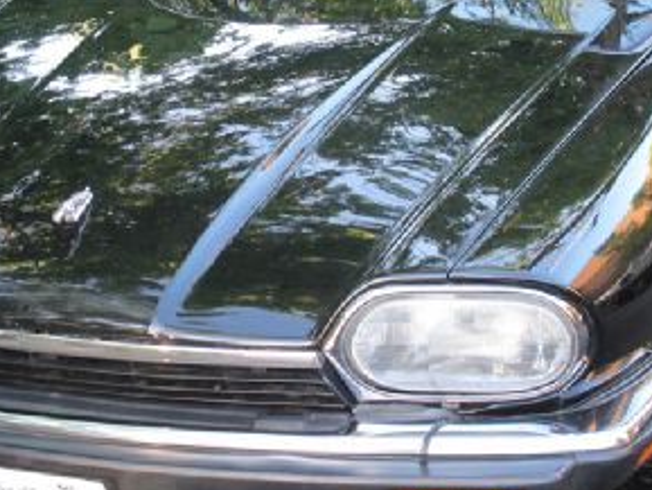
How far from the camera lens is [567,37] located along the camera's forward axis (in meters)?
3.48

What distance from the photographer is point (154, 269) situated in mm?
2714

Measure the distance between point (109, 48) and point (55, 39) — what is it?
0.47 ft

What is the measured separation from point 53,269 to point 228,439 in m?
0.40

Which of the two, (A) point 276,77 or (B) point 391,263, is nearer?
(B) point 391,263

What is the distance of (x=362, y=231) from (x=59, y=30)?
1.10 metres

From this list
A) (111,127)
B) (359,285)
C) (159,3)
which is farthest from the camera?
(159,3)

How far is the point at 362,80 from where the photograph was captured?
10.7ft

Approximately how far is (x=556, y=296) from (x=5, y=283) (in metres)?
0.83

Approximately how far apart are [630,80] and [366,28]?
1.78 feet

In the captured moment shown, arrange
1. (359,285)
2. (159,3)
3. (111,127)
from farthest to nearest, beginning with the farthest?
(159,3), (111,127), (359,285)

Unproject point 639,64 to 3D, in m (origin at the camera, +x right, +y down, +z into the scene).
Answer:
(0.58, -0.34, 3.36)

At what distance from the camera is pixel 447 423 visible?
2645 mm

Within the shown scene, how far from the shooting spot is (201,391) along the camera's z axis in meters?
2.66

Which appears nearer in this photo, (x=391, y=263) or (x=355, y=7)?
(x=391, y=263)

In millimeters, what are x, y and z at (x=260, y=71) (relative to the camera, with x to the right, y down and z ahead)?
(-122, -324, 3315)

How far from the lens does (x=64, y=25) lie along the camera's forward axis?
11.9 feet

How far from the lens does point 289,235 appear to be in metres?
2.77

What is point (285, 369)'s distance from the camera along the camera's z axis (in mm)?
2629

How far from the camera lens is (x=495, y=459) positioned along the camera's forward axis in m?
2.61

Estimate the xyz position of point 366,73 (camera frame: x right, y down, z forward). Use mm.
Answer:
(75, -316, 3295)

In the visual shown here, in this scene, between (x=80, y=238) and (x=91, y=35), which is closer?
(x=80, y=238)

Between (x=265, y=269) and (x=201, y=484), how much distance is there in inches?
13.5
